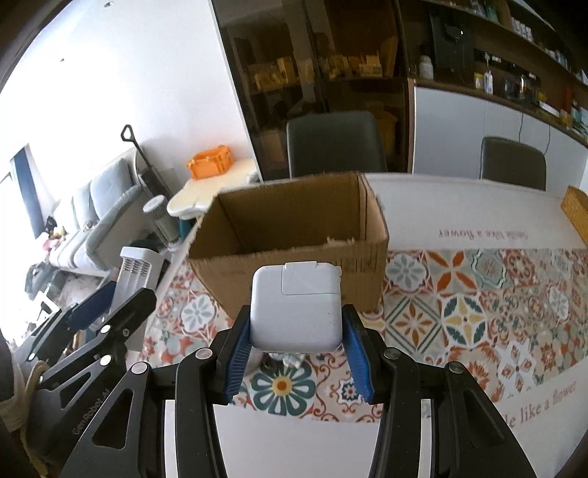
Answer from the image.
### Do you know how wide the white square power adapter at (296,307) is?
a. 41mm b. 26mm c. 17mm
a

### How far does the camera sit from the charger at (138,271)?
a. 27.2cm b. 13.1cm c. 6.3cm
b

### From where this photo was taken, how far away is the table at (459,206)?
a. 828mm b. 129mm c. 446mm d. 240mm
c

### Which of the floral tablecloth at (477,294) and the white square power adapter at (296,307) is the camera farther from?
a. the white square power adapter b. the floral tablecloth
b

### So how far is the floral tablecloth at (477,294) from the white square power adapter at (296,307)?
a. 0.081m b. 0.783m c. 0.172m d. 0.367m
d

